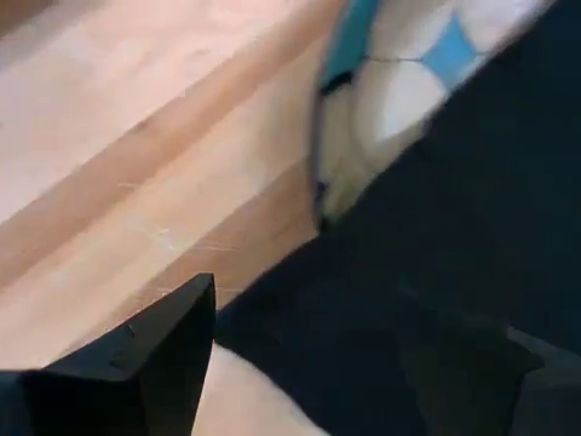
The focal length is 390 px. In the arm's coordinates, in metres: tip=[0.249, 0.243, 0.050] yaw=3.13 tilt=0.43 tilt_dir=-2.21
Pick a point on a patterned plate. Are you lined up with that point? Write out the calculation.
Patterned plate: pixel (396, 84)
Where the gripper would land: (261, 269)
Error right in the image ~ 0.051 m
Error up in the image ~ 0.073 m
Image right, in the arm's axes = (cos(yaw), sin(yaw)) = (cos(3.13), sin(3.13)) = (-1.000, 0.012)
Image up, in the arm's axes = (-sin(yaw), cos(yaw)) = (-0.012, -1.000)
Move = error right * image right + error up * image up = 0.051 * (-1.000, 0.012) + 0.073 * (-0.012, -1.000) = (-0.052, -0.072) m
New position = tip + move = (0.249, 0.243) + (-0.052, -0.072) = (0.197, 0.171) m
Distance to move = sqrt((-0.052)**2 + (-0.072)**2) = 0.089 m
Lined up (within 0.02 m)? 0.089 >= 0.02, so no
